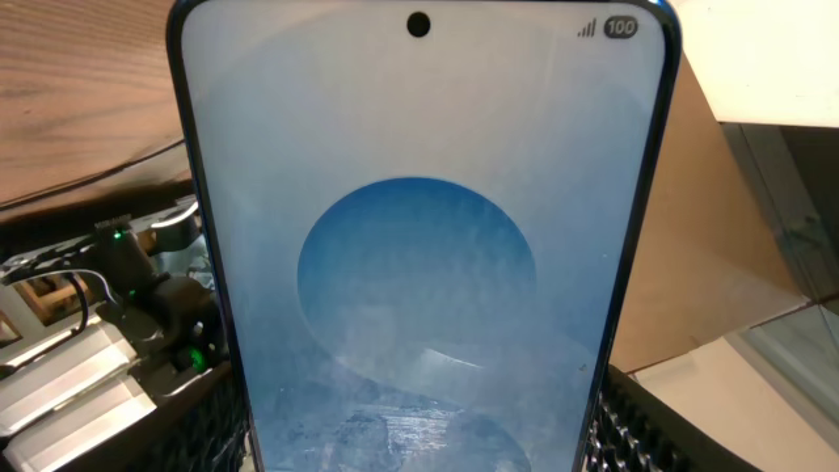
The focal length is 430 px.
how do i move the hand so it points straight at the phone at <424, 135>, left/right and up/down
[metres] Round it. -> 0.00 m right and 0.06 m up
